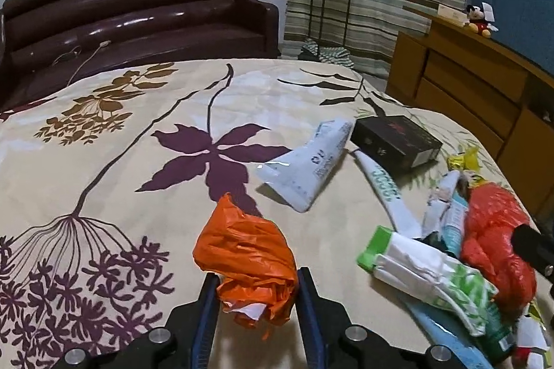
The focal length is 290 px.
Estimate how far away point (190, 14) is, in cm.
167.0
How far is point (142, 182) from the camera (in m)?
0.212
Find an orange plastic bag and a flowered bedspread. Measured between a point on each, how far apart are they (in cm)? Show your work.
Orange plastic bag: at (246, 249), depth ≈ 11.3 cm
Flowered bedspread: at (53, 234), depth ≈ 17.2 cm
Gap in the image plane ≈ 14.4 cm
Depth gap = 17.2 - 11.3 = 5.9 cm
Distance = √(gap in the image plane² + depth gap²) = √(14.4² + 5.9²) = 15.6 cm
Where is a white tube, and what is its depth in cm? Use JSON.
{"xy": [298, 175], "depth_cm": 19.9}
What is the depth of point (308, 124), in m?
0.279
